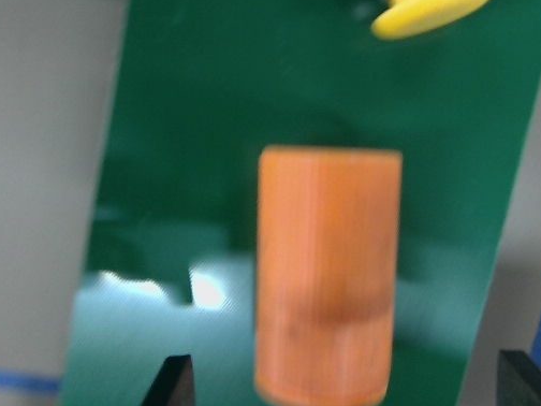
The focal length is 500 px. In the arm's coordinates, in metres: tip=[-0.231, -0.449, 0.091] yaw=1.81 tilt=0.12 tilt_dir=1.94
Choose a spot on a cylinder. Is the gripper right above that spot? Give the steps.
Cylinder: at (329, 200)
Going straight down, the gripper lands at: (338, 357)
Gap right in the image ≈ -0.002 m
Gap up in the image ≈ 0.053 m
Image right, in the arm's axes = (cos(yaw), sin(yaw)) = (cos(1.81), sin(1.81)) = (-0.237, 0.972)
Image up, in the arm's axes = (-sin(yaw), cos(yaw)) = (-0.972, -0.237)
Move = gap right × image right + gap up × image up = -0.002 × (-0.237, 0.972) + 0.053 × (-0.972, -0.237) = (-0.051, -0.015) m
Goal = tip + move = (-0.231, -0.449) + (-0.051, -0.015) = (-0.282, -0.464) m
Distance to move = √((-0.051)² + (-0.015)²) = 0.053 m
Lined up (within 0.02 m)? 0.053 ≥ 0.02, so no
